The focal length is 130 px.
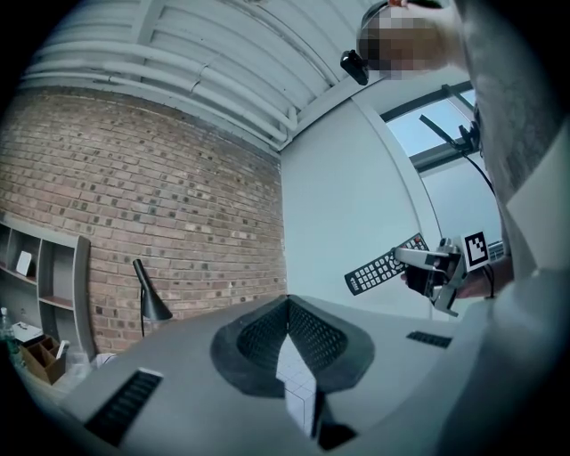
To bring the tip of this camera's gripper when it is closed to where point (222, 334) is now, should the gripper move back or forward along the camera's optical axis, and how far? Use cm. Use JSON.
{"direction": "back", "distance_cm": 5.7}

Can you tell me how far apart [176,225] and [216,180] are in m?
0.47

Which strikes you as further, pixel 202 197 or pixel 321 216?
pixel 321 216

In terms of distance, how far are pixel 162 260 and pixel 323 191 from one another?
4.059 ft

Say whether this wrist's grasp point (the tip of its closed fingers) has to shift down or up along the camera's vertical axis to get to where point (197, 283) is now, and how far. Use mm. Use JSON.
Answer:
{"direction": "down", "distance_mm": 286}

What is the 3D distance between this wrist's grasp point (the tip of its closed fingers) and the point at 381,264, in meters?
0.23

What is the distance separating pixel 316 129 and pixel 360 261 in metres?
1.41

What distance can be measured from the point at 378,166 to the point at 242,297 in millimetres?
1333

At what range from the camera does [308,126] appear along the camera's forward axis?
138.7 centimetres

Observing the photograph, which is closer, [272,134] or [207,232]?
[207,232]

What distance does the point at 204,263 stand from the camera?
2.492ft

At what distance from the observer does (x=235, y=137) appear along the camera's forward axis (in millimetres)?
1219

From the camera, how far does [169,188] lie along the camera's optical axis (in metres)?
0.70

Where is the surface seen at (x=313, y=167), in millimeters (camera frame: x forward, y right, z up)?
(1221, 266, 580)

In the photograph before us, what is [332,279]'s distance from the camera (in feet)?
2.92

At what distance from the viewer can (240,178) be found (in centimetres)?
113.8

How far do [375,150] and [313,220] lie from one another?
2.414 feet

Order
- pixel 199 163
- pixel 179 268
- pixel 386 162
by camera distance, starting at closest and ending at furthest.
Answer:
pixel 179 268
pixel 386 162
pixel 199 163

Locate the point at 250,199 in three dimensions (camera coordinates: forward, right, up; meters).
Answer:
(1.154, -0.308, 0.247)

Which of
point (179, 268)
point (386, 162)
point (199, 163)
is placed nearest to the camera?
point (179, 268)

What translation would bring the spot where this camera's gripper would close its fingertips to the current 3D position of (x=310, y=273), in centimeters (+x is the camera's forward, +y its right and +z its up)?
(92.2, 19.1, -31.6)

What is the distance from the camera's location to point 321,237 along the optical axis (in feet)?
3.38

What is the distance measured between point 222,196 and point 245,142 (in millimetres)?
763

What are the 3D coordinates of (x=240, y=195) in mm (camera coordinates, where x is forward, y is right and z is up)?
(1092, -378, 275)

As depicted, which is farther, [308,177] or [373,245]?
[308,177]

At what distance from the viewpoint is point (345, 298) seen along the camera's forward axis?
79.5 centimetres

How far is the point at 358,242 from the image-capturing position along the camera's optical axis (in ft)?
2.67
